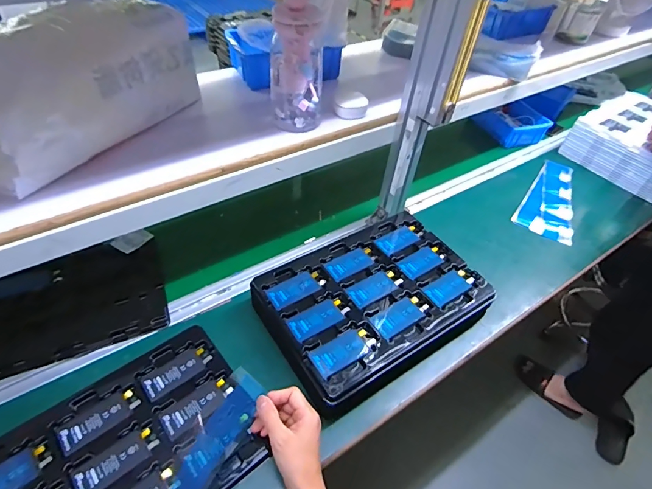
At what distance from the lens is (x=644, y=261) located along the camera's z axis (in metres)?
0.91

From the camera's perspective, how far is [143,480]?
1.499 feet

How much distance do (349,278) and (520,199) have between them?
50.3 centimetres

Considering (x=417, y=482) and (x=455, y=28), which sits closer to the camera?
(x=455, y=28)

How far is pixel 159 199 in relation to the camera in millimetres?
503

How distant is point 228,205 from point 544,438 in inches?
48.77

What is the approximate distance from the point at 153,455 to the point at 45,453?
12.7 centimetres

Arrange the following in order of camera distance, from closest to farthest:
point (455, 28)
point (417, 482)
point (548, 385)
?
1. point (455, 28)
2. point (417, 482)
3. point (548, 385)

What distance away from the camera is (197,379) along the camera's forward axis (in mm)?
545

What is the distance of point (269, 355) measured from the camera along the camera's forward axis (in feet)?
1.89

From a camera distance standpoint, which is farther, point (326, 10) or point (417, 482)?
point (417, 482)

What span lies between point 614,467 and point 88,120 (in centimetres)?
155.6

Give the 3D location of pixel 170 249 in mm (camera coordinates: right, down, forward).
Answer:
(-293, 9, 720)

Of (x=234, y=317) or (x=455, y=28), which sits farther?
(x=234, y=317)

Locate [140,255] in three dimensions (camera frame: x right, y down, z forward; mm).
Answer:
(-336, 19, 696)

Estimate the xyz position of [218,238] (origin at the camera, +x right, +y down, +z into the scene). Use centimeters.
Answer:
(-22.2, -1.3, 79.0)

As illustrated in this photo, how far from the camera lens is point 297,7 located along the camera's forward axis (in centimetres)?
49.6

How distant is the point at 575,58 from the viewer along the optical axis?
2.871ft

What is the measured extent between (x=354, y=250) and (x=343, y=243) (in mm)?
23

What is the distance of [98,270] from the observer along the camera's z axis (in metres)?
0.66

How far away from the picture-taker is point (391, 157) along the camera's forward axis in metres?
0.70

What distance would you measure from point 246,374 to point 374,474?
2.433 feet

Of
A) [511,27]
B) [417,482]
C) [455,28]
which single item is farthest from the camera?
[417,482]
